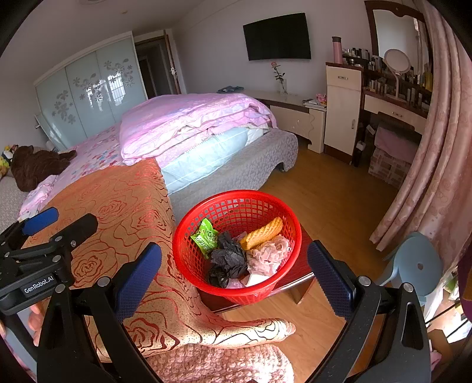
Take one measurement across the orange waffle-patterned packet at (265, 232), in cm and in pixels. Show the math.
True span ≈ 8.5 cm
Endpoints: (241, 247), (283, 222)
Span in pixels = √((283 − 241)² + (247 − 222)²) = 49 px
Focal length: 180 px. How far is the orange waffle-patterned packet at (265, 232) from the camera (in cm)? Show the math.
Distance = focal length × true span / span in pixels = 180 × 8.5 / 49 = 31.2 cm
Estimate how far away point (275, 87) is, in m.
1.88
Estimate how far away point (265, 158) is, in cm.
104.9
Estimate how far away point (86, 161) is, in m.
0.99
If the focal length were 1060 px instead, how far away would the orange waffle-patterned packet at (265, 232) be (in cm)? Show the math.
Distance = focal length × true span / span in pixels = 1060 × 8.5 / 49 = 183.9 cm
